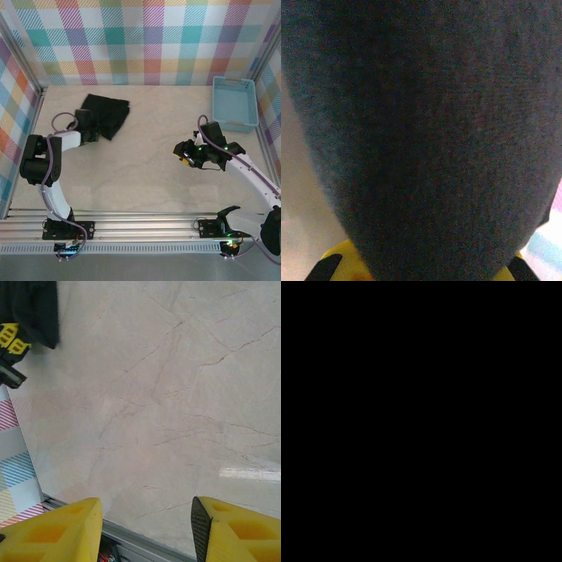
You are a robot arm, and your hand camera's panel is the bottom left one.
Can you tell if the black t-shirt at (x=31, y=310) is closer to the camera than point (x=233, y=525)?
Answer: no
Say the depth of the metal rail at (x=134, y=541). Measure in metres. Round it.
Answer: about 0.39 m
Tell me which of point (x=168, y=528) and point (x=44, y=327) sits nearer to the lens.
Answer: point (x=168, y=528)
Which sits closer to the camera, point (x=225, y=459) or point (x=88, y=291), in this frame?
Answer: point (x=225, y=459)
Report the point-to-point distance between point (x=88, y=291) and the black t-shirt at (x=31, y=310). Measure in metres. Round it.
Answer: about 0.12 m
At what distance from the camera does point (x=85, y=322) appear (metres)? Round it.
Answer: about 0.32 m
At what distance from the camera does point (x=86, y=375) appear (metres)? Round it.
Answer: about 0.36 m
